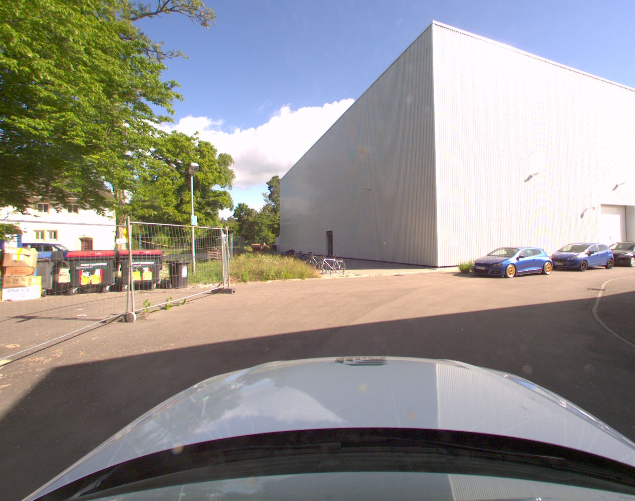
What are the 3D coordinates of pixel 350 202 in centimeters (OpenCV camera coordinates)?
(328, -455, 2943)

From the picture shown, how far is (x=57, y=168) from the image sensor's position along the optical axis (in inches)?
507

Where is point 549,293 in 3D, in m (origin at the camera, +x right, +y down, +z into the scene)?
(7.17, 1.32, 8.88)

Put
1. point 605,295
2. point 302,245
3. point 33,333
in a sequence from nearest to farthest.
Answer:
point 33,333
point 605,295
point 302,245

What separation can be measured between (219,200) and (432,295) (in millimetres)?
44159

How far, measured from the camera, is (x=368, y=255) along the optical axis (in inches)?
1030

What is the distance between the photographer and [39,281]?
11063 millimetres

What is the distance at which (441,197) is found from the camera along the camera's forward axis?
17.5 m

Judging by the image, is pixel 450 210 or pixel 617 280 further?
pixel 450 210

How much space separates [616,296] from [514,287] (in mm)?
2732

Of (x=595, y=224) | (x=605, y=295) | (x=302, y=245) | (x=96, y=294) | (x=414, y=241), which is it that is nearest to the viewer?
(x=605, y=295)

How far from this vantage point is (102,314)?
772 cm

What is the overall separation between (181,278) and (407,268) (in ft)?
38.8

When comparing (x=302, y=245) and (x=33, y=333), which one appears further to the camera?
(x=302, y=245)

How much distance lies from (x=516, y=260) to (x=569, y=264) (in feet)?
14.9

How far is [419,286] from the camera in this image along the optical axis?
10182mm

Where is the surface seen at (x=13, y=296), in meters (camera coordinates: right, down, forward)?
(-8.83, 1.31, 10.46)

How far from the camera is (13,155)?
13347 mm

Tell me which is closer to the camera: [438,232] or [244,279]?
[244,279]

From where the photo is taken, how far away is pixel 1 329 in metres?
6.89

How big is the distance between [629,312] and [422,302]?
4506 millimetres

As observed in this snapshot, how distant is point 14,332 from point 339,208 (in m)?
27.6

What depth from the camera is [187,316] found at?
7156 mm
